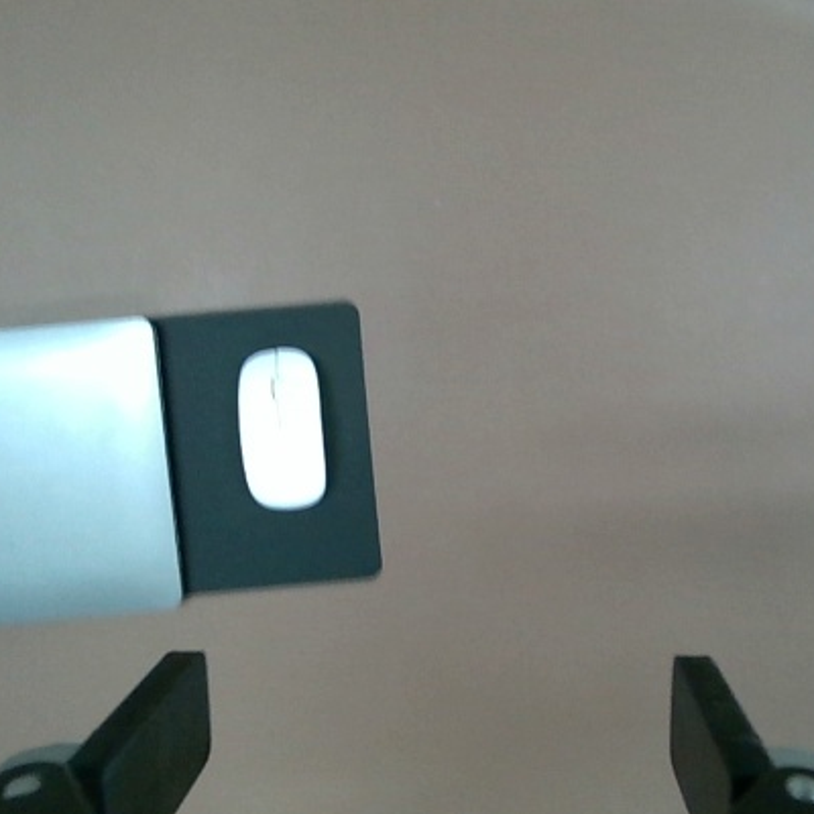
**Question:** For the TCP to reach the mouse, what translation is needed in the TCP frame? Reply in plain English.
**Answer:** 5.6 inches to the left, 0.2 inches up and 16.4 inches forward, gripper frame.

